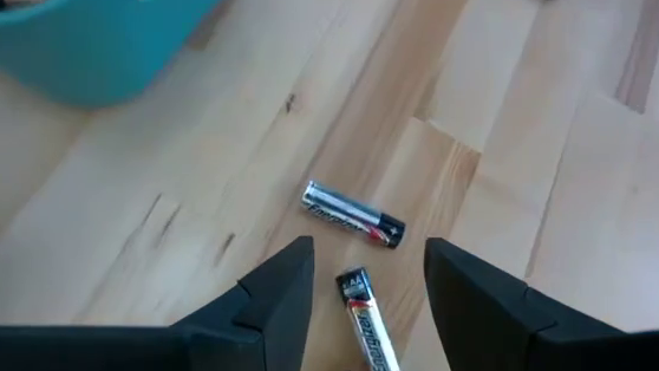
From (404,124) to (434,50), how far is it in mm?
52

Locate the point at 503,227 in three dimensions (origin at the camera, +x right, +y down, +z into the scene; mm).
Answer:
(91, 22, 196)

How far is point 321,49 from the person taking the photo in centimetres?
20.6

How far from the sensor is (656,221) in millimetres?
214

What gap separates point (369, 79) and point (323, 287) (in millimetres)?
111

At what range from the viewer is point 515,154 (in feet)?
0.686

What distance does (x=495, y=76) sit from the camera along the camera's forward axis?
22.1cm

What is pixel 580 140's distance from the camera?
219 mm

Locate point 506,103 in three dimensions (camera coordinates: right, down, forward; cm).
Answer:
(10.1, -4.7, 21.7)

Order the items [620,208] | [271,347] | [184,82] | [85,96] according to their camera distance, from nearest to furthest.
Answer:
[271,347], [85,96], [184,82], [620,208]

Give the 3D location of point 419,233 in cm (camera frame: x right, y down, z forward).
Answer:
(4.5, 2.4, 18.8)

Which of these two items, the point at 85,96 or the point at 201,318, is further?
the point at 85,96

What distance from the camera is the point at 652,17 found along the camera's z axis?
10.09 inches

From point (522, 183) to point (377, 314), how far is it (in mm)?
110

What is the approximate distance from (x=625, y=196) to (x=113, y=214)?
0.268 m

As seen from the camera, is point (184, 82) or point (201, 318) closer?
point (201, 318)

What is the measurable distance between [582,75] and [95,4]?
0.838 ft

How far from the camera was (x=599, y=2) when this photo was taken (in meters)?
0.251

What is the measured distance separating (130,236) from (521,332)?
15.7 centimetres

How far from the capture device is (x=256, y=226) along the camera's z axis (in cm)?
17.5

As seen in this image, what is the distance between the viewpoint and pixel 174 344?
3.5cm

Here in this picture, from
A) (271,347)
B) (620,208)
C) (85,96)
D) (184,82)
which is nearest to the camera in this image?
(271,347)

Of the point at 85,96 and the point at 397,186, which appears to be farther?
the point at 397,186
